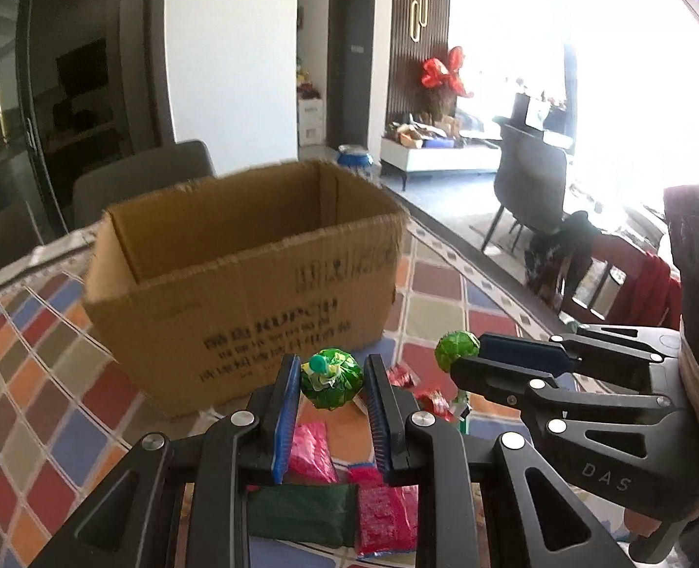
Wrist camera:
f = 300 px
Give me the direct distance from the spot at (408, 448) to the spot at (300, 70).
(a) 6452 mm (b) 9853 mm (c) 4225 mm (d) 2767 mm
(c)
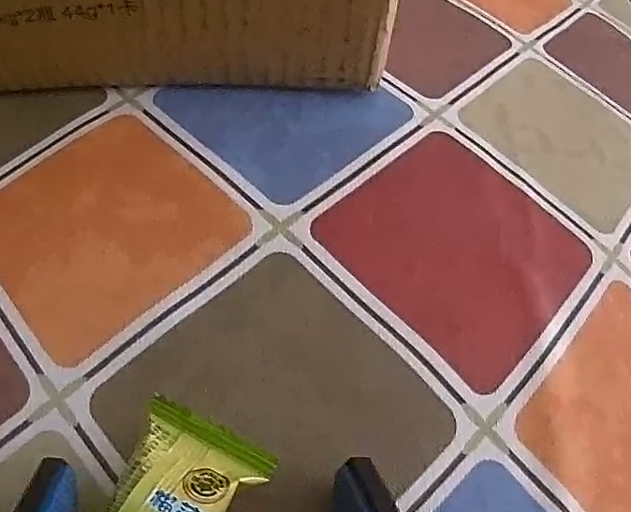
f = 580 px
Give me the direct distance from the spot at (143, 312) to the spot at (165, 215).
31 mm
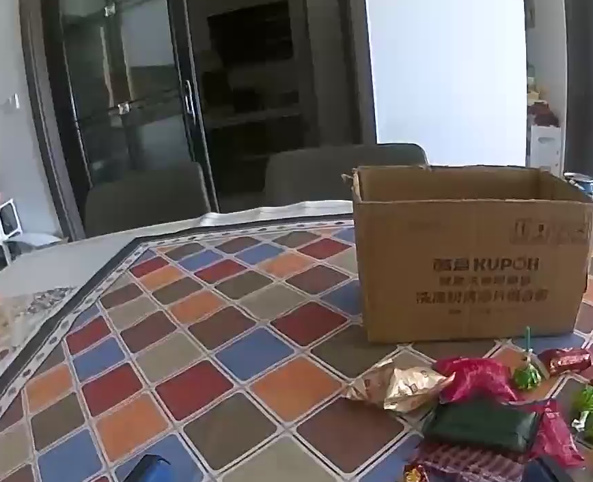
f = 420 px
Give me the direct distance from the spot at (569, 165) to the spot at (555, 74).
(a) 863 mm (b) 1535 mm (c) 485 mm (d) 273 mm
(a)
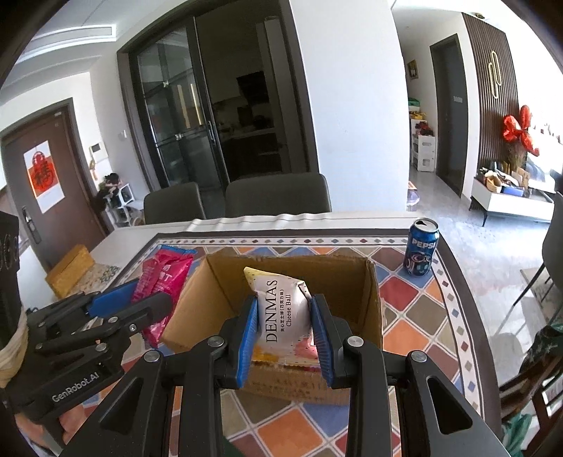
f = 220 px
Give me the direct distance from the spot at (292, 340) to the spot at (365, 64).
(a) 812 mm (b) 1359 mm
(b)
